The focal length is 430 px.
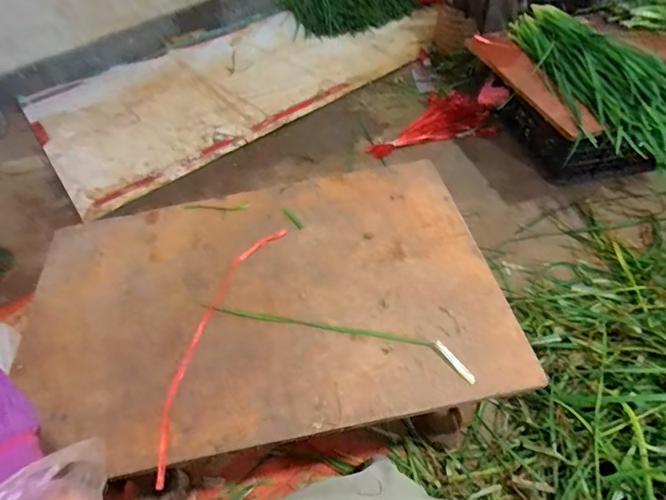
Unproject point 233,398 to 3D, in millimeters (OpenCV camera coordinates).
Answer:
(-111, 166, 480)

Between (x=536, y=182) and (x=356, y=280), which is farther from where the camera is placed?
(x=536, y=182)

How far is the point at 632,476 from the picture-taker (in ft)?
1.969

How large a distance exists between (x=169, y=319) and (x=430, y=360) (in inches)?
13.28

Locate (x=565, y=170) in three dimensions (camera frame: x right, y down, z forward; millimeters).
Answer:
(620, -212, 1152)

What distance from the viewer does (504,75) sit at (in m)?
1.052

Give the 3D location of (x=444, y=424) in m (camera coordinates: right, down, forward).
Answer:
(0.172, 0.271, 0.669)

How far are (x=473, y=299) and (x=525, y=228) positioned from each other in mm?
612

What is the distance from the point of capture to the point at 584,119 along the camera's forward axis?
2.888ft

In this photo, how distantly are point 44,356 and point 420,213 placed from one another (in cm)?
54.6

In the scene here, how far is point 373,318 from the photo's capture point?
538 mm

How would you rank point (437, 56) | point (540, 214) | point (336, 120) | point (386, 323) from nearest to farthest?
point (386, 323), point (540, 214), point (336, 120), point (437, 56)

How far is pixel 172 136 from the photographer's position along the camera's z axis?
161.2cm

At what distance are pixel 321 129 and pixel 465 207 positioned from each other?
23.29 inches

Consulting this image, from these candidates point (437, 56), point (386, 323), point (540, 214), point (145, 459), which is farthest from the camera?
point (437, 56)

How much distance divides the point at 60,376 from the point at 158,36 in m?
1.966

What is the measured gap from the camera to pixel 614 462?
620mm

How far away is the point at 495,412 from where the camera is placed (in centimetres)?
77.9

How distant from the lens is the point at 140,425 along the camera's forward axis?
473 mm

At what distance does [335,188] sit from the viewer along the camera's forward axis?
2.282ft

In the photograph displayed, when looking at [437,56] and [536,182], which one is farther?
[437,56]

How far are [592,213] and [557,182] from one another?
0.402ft

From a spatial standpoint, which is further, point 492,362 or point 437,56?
point 437,56
